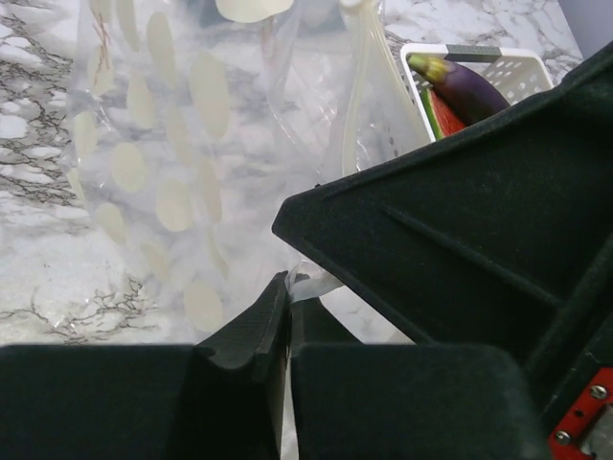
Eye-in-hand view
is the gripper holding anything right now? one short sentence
Yes, it's pinching a see-through plastic sheet or bag with pale dots.
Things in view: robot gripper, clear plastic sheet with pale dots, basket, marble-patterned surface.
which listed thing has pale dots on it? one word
sheet
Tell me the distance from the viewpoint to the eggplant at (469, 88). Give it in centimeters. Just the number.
38.6
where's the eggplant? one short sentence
It's in the white basket, next to what looks like a watermelon slice.
